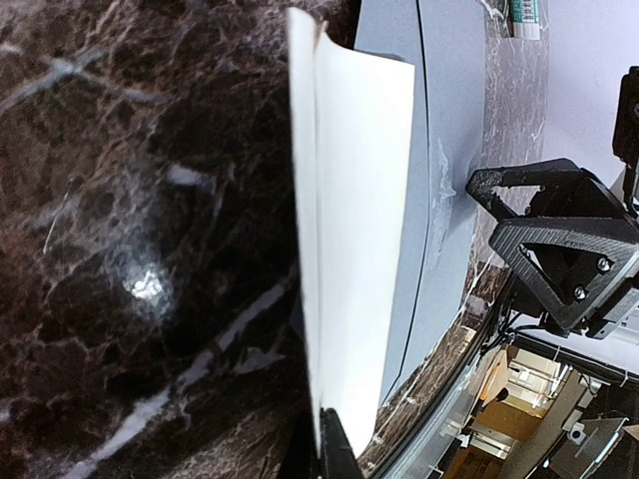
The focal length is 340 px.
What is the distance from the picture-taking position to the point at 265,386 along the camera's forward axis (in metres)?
0.098

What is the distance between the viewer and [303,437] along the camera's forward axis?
7.5 cm

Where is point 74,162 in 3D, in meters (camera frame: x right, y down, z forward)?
(-0.038, -0.013, 0.045)

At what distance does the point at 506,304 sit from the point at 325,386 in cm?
48.5

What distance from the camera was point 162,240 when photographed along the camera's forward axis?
6.2 centimetres

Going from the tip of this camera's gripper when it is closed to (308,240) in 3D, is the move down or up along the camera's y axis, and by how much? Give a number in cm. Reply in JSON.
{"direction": "up", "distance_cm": 5.4}

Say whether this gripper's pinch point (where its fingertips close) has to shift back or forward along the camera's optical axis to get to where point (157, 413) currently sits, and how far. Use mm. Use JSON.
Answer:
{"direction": "back", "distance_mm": 22}

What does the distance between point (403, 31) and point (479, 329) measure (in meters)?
0.395

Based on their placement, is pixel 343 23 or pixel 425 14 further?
pixel 425 14

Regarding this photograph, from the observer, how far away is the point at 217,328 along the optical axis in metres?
0.078

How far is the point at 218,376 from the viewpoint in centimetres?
8.2

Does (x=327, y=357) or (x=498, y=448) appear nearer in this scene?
(x=327, y=357)

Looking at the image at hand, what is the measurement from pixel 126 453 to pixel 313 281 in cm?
6.8

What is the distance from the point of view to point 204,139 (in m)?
0.063

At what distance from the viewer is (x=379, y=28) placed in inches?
3.53

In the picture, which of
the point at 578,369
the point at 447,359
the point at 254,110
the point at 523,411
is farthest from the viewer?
the point at 523,411

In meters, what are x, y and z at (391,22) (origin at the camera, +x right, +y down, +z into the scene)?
(0.026, -0.070, 0.093)

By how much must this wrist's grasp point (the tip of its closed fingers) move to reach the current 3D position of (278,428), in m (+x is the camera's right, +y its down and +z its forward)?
(-0.014, 0.013, 0.018)

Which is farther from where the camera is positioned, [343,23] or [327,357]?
[327,357]

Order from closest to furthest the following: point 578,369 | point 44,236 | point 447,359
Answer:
1. point 44,236
2. point 447,359
3. point 578,369

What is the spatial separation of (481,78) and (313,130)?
0.153 metres

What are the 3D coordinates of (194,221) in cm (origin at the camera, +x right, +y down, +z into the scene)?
(-2.3, -0.4, 6.6)

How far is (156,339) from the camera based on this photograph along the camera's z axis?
6.6 centimetres

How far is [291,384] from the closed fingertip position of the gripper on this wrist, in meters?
0.019

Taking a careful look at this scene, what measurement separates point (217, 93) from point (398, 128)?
68 mm

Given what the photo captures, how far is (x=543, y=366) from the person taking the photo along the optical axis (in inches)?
151.59

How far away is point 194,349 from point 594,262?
0.180 m
